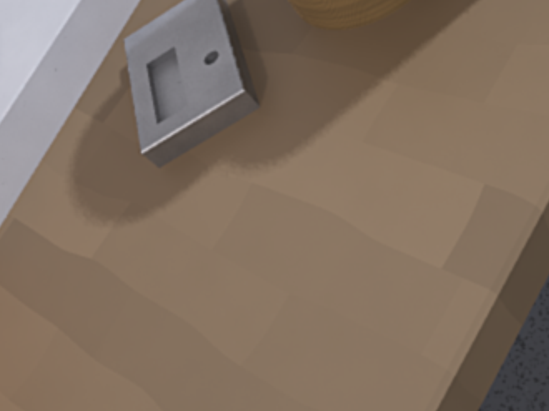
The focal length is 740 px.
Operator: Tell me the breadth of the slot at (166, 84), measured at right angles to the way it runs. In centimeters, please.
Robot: 1.5 cm.
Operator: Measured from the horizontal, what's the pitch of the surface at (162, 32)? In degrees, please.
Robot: 0°.
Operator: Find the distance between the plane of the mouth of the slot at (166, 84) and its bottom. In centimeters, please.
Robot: 0.4 cm.
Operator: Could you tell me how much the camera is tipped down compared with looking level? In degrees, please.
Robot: 46°.
